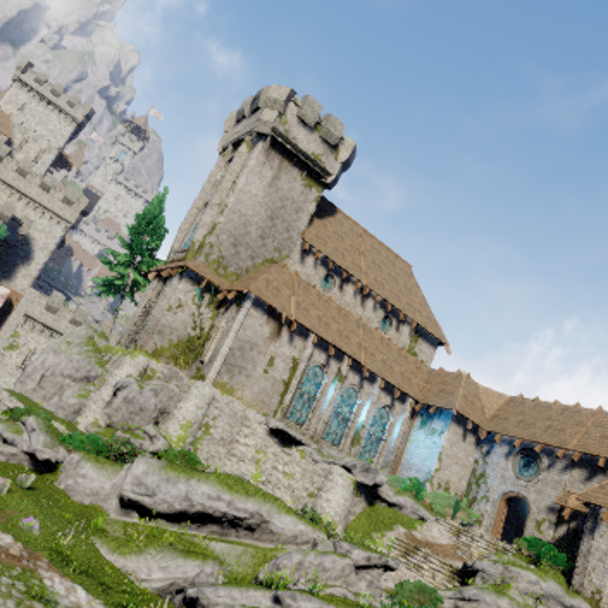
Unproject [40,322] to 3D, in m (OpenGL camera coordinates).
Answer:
(-27.45, -1.87, -54.67)

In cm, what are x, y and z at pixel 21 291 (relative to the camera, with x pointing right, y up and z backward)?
(-3152, 141, -5802)

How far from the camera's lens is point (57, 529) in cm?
1662

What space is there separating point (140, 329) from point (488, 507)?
23.6 metres

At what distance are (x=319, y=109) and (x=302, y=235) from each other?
8841 mm

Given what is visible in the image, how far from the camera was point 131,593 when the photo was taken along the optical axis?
16022mm

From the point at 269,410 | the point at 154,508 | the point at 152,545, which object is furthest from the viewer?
the point at 269,410

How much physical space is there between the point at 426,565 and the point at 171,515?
13417mm

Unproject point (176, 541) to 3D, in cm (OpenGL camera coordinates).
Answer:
(-432, -772, -1866)

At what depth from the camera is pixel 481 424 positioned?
125 ft

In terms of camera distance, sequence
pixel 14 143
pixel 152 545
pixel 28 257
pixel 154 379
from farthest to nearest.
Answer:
pixel 14 143 > pixel 28 257 > pixel 154 379 > pixel 152 545

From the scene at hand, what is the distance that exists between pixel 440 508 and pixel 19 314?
42477mm

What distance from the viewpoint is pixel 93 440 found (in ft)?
72.7

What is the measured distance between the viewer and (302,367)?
33665 mm

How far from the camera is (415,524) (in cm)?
3139

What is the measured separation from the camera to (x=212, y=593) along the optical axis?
1544 centimetres

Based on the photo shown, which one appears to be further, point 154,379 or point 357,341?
point 357,341

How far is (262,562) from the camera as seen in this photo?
18.5 m

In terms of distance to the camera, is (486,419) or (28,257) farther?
(28,257)

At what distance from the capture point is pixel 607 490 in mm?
28809

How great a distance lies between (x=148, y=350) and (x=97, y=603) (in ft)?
61.6

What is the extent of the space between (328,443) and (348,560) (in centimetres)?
1762
